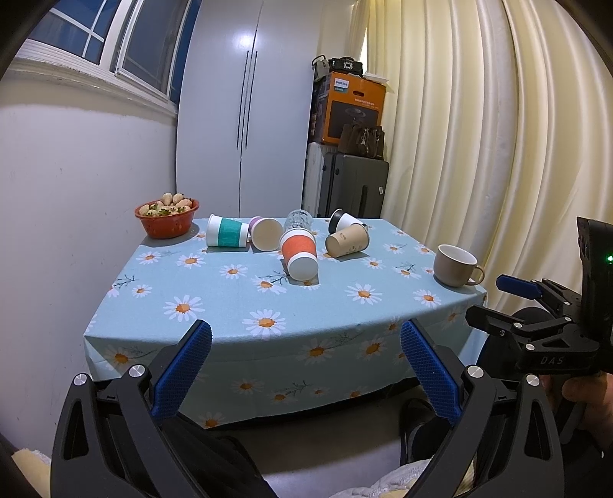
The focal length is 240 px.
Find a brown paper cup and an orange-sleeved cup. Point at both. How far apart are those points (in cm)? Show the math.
Brown paper cup: pixel (352, 239), depth: about 52.5 cm
Orange-sleeved cup: pixel (299, 251), depth: about 42.1 cm
Offset in the image plane: about 11.9 cm
Depth offset = 52.5 - 42.1 = 10.4 cm
Total distance = sqrt(offset in the image plane^2 + depth offset^2) = sqrt(11.9^2 + 10.4^2) = 15.8 cm
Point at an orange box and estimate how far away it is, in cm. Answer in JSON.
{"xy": [343, 99], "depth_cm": 134.9}
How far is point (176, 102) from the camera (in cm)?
127.6
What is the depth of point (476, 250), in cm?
86.5
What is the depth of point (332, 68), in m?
1.253
